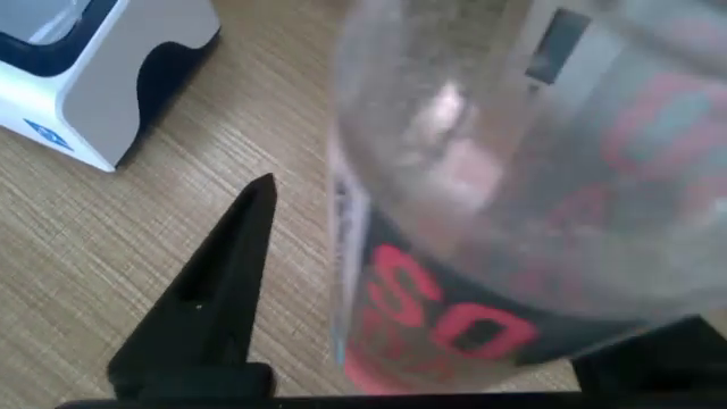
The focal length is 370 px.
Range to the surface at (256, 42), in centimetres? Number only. 23.3
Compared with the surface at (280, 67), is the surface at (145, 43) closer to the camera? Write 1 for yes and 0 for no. 1
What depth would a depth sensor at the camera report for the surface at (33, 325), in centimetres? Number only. 17.0
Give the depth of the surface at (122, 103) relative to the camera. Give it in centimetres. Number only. 18.0
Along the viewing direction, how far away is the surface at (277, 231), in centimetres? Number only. 19.5
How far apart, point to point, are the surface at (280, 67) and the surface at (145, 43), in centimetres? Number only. 7.3
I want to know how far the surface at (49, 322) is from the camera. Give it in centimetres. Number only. 17.1
